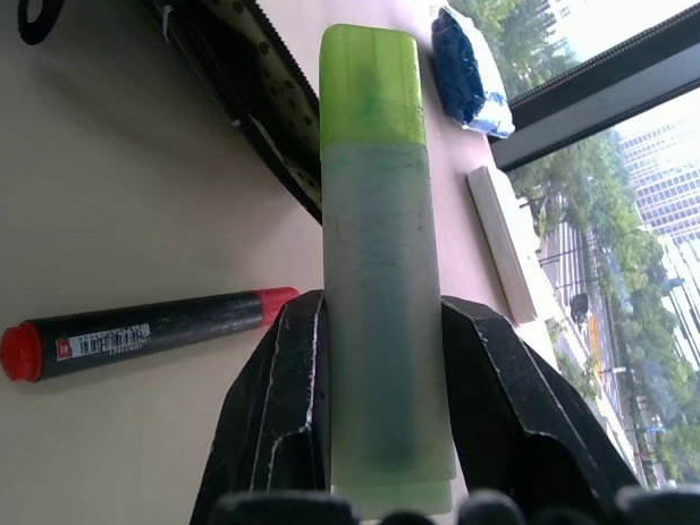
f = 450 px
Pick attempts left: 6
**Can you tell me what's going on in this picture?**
A black gripper holds a pale, translucent highlighter-like object with a green end above a light surface, with a black and red marker, an open pouch and a window onto trees and buildings nearby.

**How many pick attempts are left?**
There are 6 pick attempts left.

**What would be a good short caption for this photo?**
A gripper holds up a green-ended highlighter beside a city window.

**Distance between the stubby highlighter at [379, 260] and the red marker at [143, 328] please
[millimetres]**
87 mm

